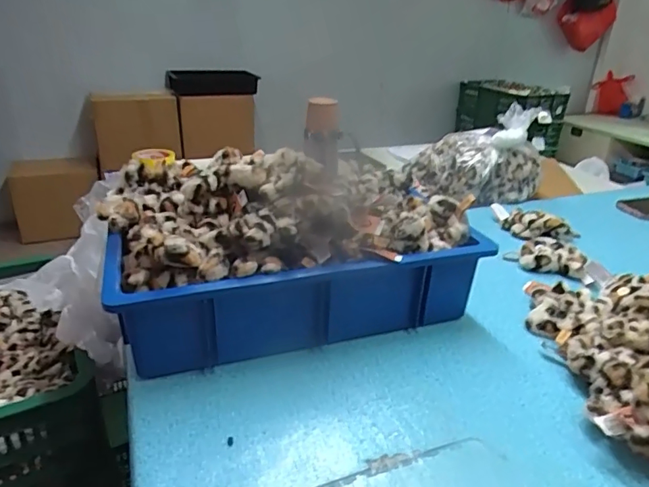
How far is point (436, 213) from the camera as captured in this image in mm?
654

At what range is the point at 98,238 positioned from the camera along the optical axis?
72.1 cm

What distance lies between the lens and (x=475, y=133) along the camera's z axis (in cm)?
107.2

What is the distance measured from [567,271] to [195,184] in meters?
0.57

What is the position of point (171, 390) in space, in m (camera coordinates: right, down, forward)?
(-0.161, 0.155, 0.517)

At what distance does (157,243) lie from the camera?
50.0 cm

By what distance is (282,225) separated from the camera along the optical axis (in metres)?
0.55

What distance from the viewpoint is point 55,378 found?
2.249 ft

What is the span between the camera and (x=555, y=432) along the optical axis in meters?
0.48

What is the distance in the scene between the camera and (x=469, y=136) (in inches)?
42.08

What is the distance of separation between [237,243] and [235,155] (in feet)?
0.67

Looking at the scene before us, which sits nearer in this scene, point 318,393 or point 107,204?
point 318,393

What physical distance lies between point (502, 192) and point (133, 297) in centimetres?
81.3

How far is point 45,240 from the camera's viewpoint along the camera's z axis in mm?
2325

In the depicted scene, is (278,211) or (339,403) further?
(278,211)

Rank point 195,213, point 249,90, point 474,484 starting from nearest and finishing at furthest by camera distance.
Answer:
point 474,484 → point 195,213 → point 249,90

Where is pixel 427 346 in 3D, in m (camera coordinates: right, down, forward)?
(0.125, 0.125, 0.597)

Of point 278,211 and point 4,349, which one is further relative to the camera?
point 4,349

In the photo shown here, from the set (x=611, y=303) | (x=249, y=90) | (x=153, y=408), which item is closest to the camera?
(x=153, y=408)

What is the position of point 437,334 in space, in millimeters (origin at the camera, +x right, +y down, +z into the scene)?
(143, 115, 621)

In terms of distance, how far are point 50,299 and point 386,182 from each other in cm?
50.2

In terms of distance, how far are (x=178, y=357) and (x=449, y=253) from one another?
1.073 ft

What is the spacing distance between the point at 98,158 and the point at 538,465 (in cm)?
231.3
